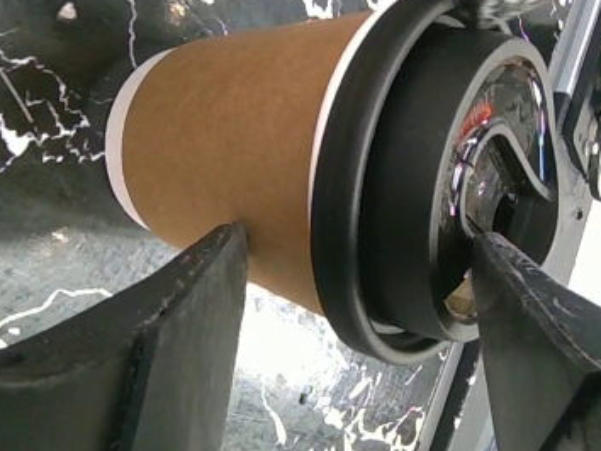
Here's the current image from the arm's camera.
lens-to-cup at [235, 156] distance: 147 millimeters
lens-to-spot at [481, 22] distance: 139 millimeters
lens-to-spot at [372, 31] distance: 131 millimeters
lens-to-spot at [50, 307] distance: 193 millimeters
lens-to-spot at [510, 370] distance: 110 millimeters
